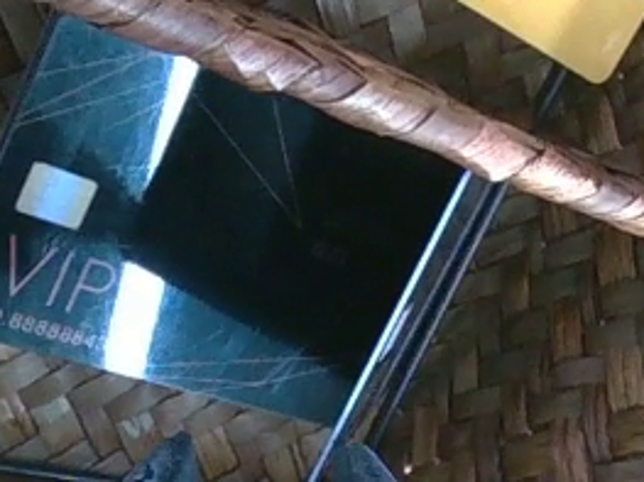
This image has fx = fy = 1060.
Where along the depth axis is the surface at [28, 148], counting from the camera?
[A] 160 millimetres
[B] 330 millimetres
A
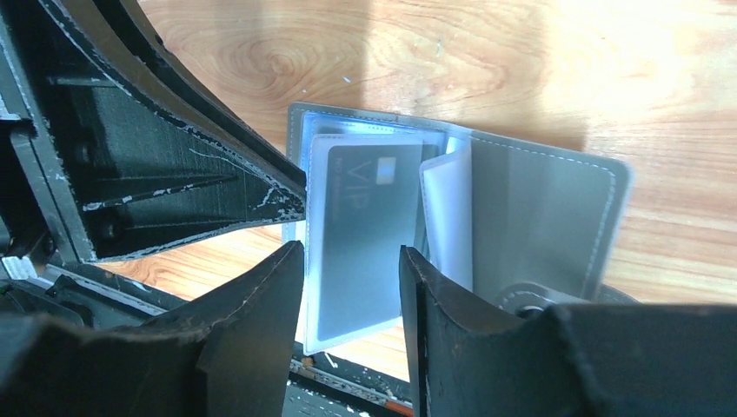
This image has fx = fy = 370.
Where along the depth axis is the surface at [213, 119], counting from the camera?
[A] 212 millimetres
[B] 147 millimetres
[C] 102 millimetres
B
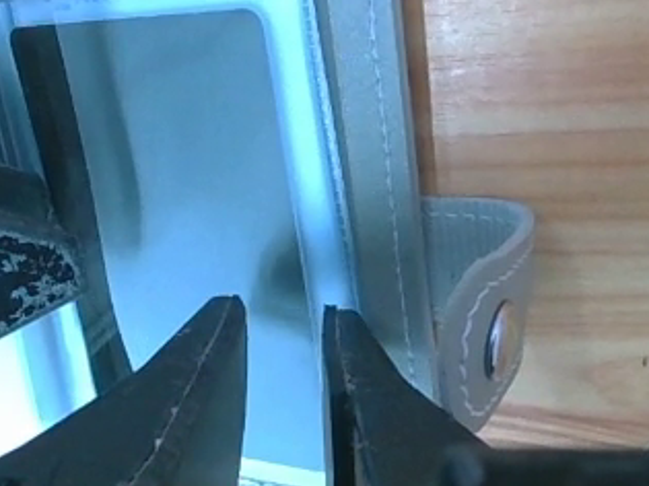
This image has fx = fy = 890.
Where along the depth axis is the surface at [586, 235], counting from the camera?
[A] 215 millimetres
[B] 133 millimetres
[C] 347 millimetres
B
